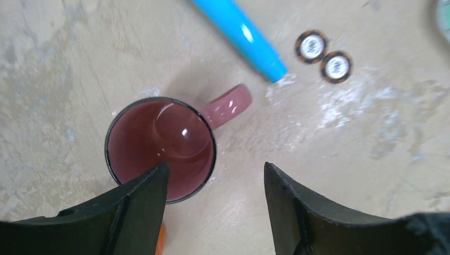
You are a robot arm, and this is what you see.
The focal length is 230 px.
Query: If a line-scan sensor read this frame column by column starting from the right edge, which would it capture first, the pink mug or the handle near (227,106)?
Result: the handle
Query: Suppose the pink mug stays put and the handle gets nudged toward it. Seen from the camera, does the handle slide right or left?
Result: left
